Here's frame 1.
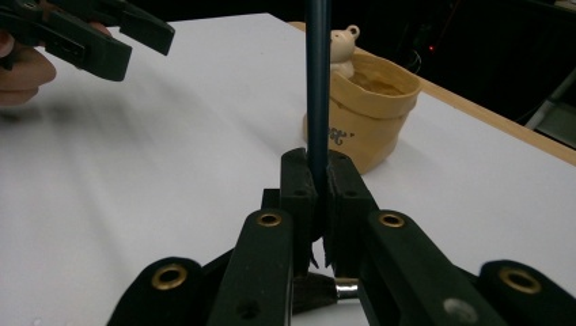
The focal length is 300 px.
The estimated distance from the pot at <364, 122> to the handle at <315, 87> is fifteen centimetres.
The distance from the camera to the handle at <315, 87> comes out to eight centimetres.
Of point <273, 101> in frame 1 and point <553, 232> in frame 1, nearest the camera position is point <553, 232> in frame 1.
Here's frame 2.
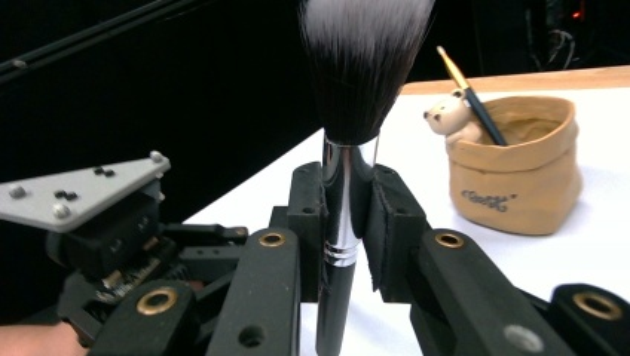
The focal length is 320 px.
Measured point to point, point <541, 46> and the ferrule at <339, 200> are one hundred ninety-two centimetres apart.
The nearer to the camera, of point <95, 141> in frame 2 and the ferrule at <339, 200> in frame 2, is the ferrule at <339, 200> in frame 2.
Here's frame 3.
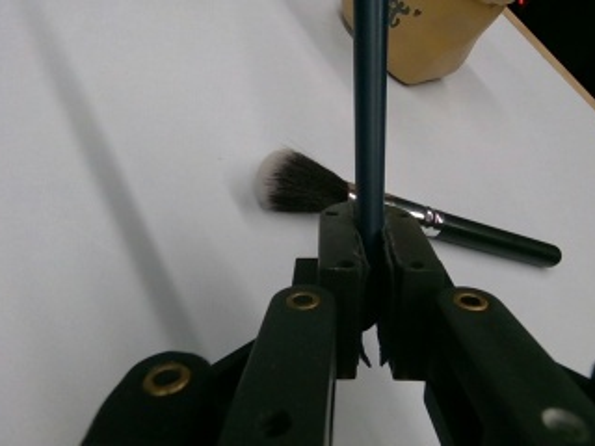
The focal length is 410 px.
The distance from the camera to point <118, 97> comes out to sixteen centimetres.
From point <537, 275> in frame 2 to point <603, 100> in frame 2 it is twenty-three centimetres.
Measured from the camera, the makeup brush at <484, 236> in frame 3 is eighteen centimetres away.
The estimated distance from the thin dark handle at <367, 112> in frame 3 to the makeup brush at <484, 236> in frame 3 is thirteen centimetres.
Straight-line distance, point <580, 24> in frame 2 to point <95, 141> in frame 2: two hundred two centimetres.
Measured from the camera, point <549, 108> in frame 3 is thirty centimetres away.
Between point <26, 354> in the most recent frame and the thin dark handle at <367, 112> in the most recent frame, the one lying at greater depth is point <26, 354> in the most recent frame.
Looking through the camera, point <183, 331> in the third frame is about twelve centimetres away.
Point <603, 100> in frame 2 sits thirty-one centimetres from the camera.
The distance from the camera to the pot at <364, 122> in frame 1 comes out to twenty-two centimetres.
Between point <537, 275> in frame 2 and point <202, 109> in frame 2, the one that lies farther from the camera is point <202, 109> in frame 2.
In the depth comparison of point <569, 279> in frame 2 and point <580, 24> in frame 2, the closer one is point <569, 279> in frame 2.
